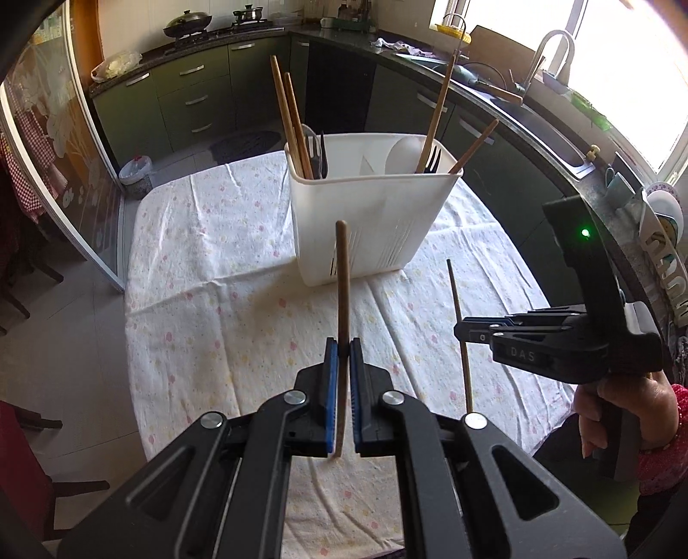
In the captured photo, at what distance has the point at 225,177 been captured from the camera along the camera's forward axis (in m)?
0.391

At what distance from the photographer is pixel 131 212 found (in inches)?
48.61

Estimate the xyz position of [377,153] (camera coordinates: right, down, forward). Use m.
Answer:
(0.034, -0.120, 0.226)

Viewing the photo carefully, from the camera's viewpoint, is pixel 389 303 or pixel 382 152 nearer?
pixel 382 152

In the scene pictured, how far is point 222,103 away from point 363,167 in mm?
1723

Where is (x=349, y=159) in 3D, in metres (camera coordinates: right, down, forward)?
(0.007, -0.112, 0.226)

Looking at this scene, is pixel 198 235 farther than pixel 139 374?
Yes

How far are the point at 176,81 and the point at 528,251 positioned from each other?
6.277 ft

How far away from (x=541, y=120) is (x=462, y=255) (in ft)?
2.930

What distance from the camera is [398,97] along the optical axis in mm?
783

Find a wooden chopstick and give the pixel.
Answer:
[343,284]

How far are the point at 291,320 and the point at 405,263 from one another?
0.502 feet

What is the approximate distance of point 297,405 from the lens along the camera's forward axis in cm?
7.6

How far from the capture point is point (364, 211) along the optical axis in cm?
21.0

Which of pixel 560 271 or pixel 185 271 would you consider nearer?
pixel 185 271

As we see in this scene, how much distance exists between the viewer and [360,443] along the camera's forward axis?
0.220 ft

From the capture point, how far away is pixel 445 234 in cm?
36.9

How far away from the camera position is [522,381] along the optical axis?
274 mm

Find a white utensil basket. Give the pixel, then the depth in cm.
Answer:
(370,219), 22.3 cm
